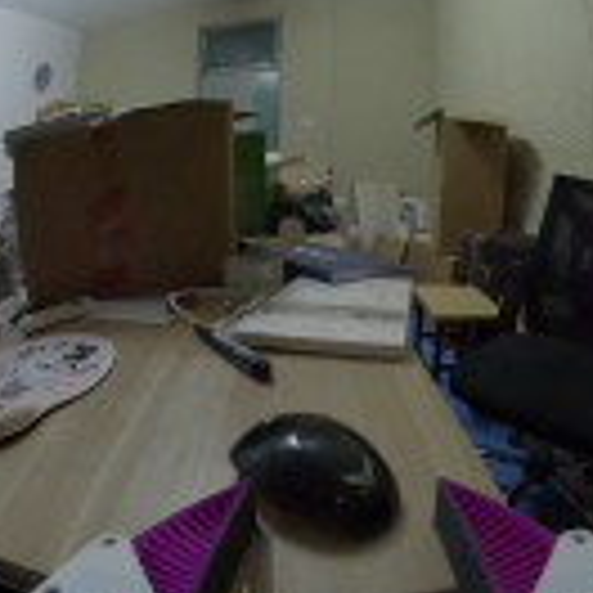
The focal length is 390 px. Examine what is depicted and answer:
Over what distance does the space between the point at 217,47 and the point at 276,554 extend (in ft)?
14.563

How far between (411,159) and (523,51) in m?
2.022

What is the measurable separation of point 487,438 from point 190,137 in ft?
4.756

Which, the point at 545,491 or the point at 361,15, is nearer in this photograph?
the point at 545,491

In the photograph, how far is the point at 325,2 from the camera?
326.6 cm

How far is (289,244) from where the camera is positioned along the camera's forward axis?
2.806 ft

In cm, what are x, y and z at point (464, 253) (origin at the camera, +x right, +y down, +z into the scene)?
(79.9, -21.9, 176.0)

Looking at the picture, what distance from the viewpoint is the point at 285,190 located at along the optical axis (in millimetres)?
1398

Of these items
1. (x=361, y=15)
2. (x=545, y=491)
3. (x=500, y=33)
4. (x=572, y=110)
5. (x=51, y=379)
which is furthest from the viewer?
(x=361, y=15)

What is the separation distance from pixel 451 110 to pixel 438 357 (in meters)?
1.319

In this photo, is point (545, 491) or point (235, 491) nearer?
point (235, 491)

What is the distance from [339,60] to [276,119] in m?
0.892

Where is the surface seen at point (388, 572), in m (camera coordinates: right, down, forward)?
(0.040, 0.129, 0.147)

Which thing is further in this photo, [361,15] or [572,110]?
[361,15]

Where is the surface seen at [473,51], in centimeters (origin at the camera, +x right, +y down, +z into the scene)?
(129.6, -196.4, 238.1)

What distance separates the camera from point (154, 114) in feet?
1.865

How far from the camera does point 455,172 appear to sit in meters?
1.936

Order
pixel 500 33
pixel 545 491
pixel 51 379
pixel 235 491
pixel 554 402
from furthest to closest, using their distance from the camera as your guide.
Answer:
pixel 500 33
pixel 545 491
pixel 554 402
pixel 51 379
pixel 235 491

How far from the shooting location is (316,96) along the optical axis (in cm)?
358.4

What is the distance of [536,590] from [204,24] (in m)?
4.681

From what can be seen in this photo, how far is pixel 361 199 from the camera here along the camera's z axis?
338.5 centimetres

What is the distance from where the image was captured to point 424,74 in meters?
3.404

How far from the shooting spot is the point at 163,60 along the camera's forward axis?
355.4 cm
